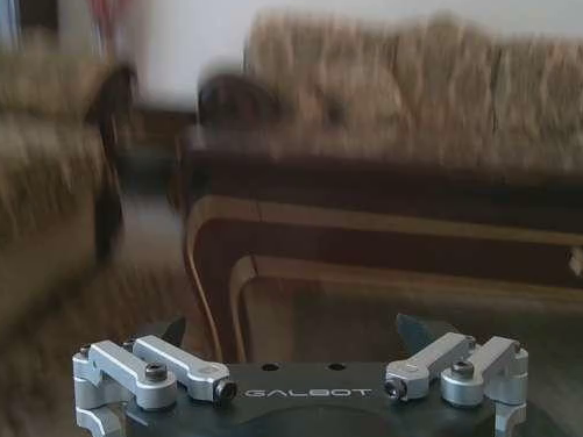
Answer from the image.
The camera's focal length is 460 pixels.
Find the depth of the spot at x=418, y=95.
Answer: ~2.13 m.
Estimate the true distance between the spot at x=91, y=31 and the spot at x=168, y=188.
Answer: ~1.05 m.
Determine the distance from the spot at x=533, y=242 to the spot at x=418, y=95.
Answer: ~1.60 m.
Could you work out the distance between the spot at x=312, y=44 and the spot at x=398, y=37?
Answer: ~0.41 m.
